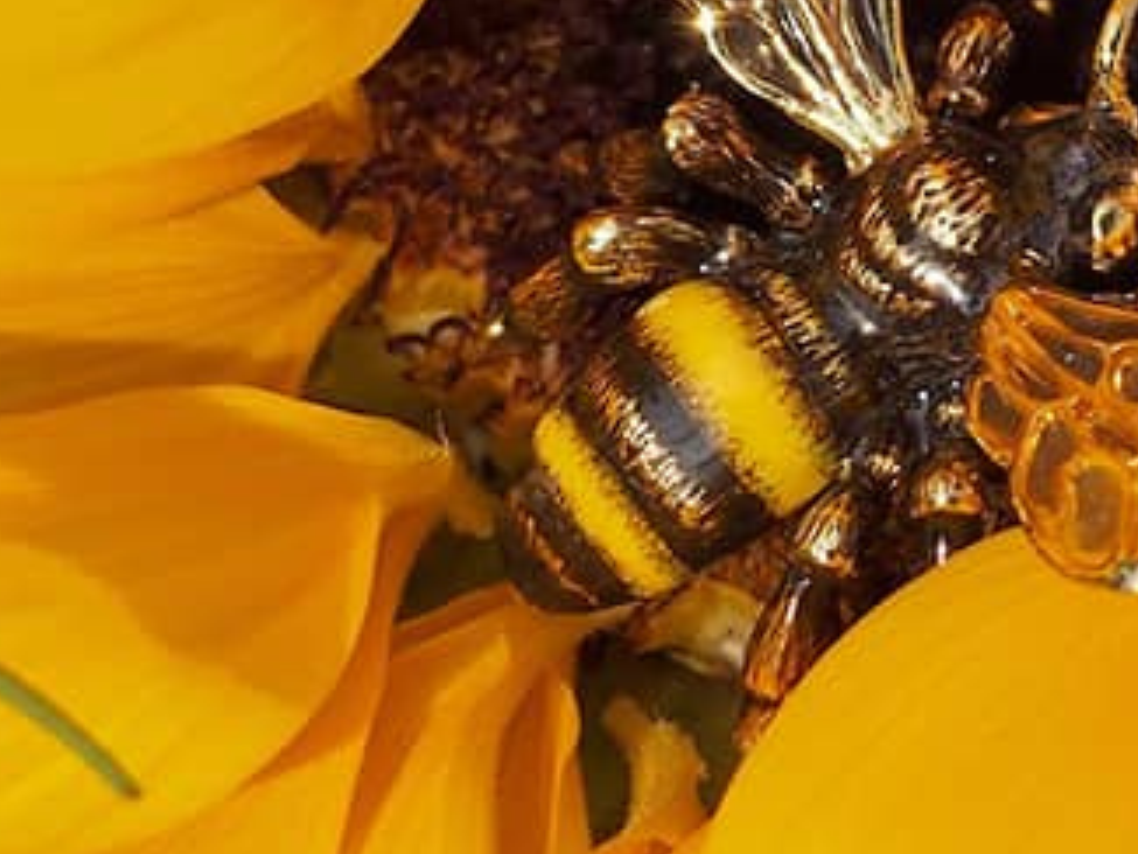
What's the physical length of the striped abdomen near [677, 442]?
About 1.2 centimeters

What's the depth to the bee pendant near [877, 250]?
About 18.5 centimeters

